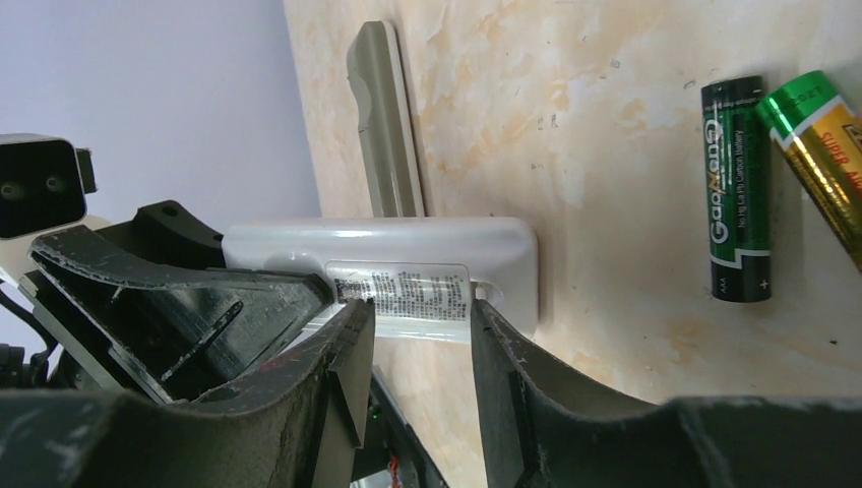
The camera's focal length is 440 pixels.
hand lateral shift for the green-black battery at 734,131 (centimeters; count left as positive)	-6.0
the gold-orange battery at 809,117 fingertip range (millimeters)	110
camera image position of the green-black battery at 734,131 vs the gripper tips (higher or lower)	higher
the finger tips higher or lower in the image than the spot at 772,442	higher
